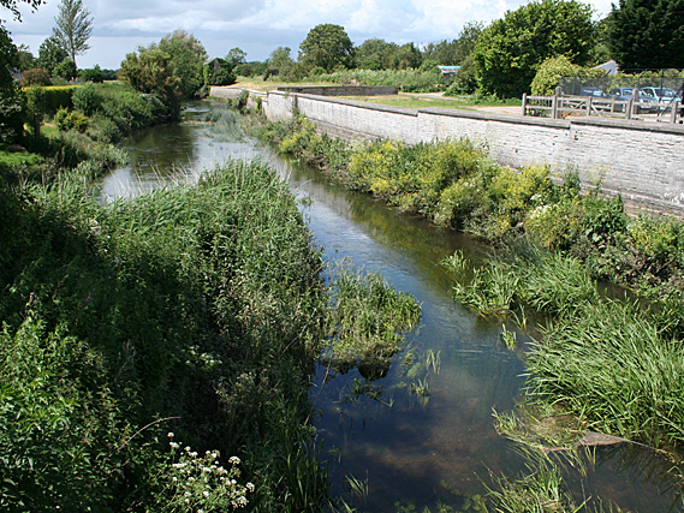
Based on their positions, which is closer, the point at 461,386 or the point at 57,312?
the point at 57,312

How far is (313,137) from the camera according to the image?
25242 millimetres

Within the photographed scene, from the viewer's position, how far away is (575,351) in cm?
697

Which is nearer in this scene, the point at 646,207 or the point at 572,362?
the point at 572,362

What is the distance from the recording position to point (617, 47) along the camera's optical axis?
1147 inches

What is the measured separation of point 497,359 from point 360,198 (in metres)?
10.7

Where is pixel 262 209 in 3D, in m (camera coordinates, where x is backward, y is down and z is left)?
(-10.17, -0.86, 1.46)

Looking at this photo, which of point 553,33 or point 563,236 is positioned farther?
point 553,33

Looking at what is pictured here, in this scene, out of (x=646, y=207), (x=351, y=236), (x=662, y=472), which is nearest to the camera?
(x=662, y=472)

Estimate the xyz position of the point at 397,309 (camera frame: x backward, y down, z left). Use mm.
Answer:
(-8800, 845, -884)

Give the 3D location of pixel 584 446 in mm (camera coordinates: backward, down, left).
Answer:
(-5748, 1987, -2540)

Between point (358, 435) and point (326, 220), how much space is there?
9357 mm

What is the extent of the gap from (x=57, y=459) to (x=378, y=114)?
20.1m

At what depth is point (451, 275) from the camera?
429 inches

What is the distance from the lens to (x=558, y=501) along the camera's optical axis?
4.86 meters

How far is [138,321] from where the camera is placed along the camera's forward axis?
475 centimetres

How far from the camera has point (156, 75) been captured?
37.0 m

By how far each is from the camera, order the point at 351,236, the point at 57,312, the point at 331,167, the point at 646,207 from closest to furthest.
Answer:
1. the point at 57,312
2. the point at 646,207
3. the point at 351,236
4. the point at 331,167

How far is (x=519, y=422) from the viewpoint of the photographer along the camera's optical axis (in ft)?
20.5

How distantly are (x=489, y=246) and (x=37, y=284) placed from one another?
10.0 m

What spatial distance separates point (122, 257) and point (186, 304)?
0.86 meters

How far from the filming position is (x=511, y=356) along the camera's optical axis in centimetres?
785

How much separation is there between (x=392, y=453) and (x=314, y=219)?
386 inches
